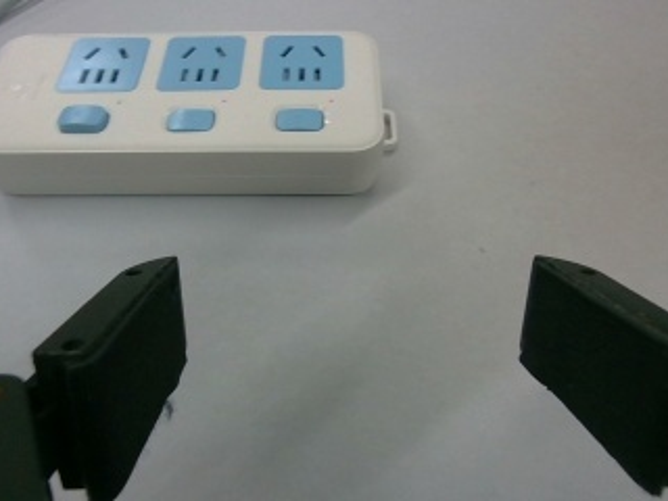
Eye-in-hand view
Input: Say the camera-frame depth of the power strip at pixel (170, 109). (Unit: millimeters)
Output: 174 mm
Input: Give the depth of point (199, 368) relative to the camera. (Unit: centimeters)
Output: 15.4 cm
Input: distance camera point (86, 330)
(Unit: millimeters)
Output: 68 mm
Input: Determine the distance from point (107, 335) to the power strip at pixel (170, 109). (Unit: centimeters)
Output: 12.9 cm
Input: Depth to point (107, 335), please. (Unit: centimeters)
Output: 6.8 cm
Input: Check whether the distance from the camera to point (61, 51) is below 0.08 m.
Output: No
